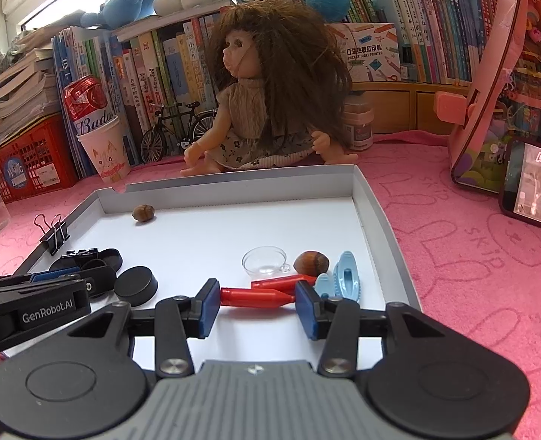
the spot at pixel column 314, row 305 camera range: 10.3 cm.
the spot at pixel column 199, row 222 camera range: 26.5 cm.
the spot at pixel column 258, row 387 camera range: 5.0 cm.
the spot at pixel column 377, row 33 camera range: 33.6 cm.
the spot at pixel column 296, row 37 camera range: 25.9 cm.
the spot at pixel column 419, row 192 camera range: 26.9 cm.
